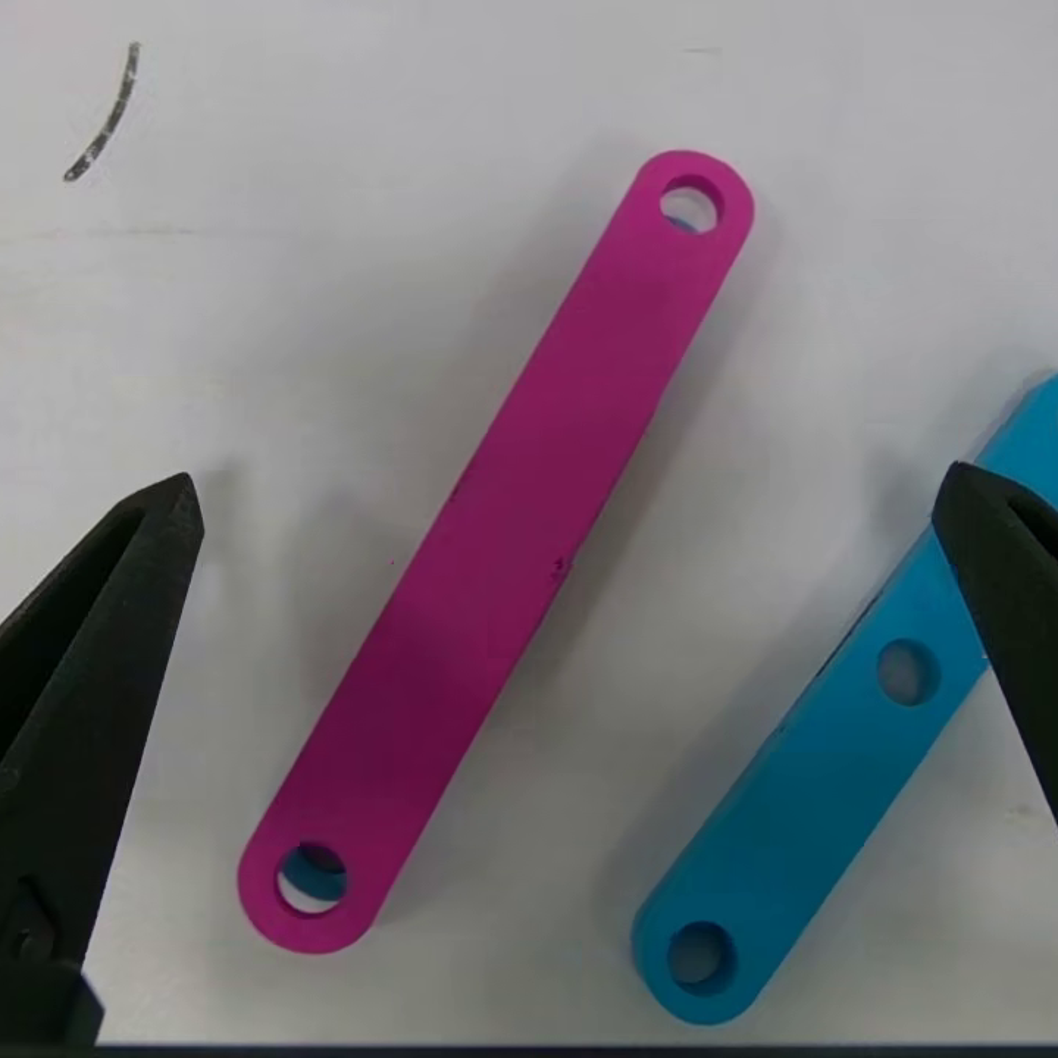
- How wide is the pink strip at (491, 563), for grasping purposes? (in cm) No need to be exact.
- 2 centimetres
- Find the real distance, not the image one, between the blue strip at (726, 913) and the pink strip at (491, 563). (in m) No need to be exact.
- 0.06 metres
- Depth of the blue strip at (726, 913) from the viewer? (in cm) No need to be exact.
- 13 centimetres
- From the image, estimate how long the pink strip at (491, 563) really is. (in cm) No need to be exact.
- 13 centimetres
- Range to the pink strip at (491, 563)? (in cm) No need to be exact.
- 13 centimetres
